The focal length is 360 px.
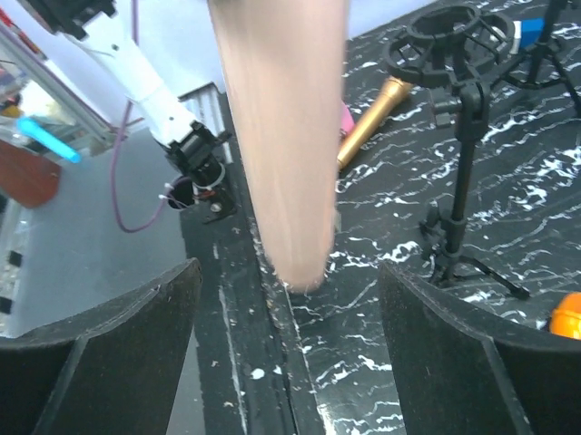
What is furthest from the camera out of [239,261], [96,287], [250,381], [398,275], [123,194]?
[123,194]

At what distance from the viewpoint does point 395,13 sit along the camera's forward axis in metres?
0.81

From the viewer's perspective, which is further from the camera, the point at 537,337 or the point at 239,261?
the point at 239,261

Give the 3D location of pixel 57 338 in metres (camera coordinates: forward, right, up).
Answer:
(0.067, -0.044, -0.022)

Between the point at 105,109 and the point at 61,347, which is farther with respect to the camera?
the point at 105,109

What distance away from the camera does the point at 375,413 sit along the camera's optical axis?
1.365 ft

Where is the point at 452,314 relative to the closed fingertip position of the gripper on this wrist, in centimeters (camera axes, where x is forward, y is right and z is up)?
(-6.2, 4.1, -0.3)

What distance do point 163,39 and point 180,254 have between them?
477 millimetres

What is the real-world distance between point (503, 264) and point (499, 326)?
1.464ft

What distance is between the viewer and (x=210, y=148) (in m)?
0.61

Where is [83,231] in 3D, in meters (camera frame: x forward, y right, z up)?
(0.742, -0.435, -0.022)

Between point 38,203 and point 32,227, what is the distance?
0.211ft

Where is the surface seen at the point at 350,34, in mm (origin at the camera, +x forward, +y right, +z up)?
(812, 138, 429)

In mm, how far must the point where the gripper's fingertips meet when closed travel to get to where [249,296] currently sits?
417

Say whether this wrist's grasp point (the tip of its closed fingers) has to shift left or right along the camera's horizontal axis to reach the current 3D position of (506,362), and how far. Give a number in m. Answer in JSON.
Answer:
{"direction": "right", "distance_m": 0.038}

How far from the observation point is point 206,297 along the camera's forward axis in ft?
1.86

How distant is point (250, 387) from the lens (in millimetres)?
476

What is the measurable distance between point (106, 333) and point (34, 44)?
0.90 m

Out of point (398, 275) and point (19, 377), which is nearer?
point (19, 377)

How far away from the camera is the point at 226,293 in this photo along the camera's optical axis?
22.16 inches

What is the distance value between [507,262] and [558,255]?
60 millimetres

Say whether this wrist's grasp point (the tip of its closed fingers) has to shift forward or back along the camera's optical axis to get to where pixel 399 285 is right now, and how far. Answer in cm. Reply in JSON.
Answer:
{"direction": "back", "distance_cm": 3.3}

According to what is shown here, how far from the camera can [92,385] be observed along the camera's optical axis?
0.07 m

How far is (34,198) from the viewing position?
81.8 centimetres

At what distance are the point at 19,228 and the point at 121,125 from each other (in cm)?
33.3

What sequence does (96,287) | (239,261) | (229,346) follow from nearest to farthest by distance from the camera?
(229,346) → (239,261) → (96,287)

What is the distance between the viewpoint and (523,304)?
1.406ft
